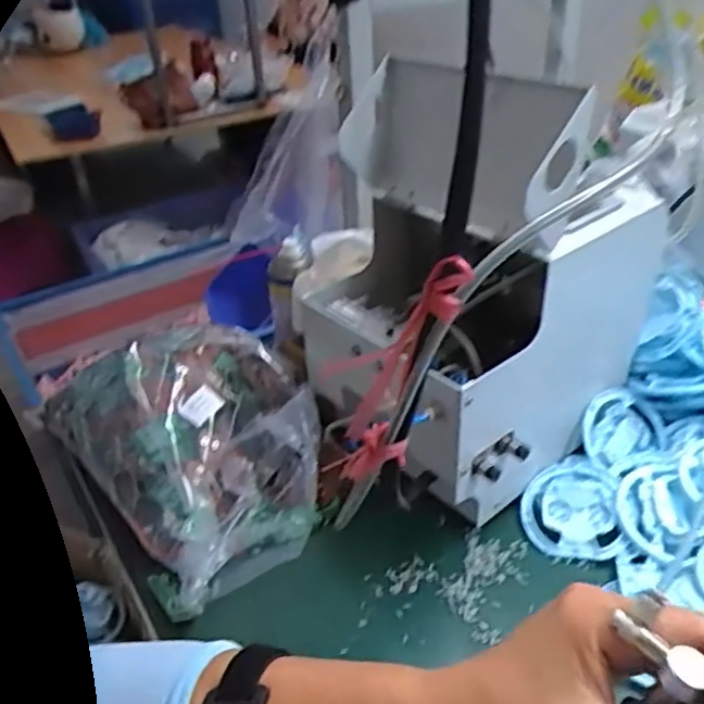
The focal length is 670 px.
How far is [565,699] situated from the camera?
0.812ft

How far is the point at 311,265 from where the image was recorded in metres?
0.752

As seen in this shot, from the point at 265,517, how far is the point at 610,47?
94.1 centimetres

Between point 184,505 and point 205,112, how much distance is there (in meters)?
1.588

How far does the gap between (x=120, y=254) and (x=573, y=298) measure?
1.753 meters

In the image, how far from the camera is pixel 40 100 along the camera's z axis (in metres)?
2.086

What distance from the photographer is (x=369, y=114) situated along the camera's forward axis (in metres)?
0.646

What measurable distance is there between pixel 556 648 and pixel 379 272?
46.2cm

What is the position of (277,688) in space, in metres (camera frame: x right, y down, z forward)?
(-0.035, 0.159, 0.314)

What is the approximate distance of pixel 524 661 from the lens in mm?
262

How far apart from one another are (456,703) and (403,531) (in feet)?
1.395

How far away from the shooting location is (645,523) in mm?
615

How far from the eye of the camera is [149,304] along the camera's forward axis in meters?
1.839

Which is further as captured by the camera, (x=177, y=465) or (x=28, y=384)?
(x=28, y=384)

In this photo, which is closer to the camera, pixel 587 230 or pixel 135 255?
pixel 587 230

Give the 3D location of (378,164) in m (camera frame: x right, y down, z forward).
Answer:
(0.025, -0.179, 0.635)

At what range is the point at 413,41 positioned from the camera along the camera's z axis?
0.798 metres

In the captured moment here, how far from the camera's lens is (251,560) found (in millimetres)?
633

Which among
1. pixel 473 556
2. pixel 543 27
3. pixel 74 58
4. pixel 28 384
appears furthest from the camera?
pixel 74 58

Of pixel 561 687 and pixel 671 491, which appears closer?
pixel 561 687

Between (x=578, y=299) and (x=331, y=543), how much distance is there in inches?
14.32

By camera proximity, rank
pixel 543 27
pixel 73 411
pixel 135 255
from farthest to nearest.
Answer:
pixel 135 255
pixel 543 27
pixel 73 411

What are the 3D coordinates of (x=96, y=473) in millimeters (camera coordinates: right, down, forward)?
(-258, 122, 672)
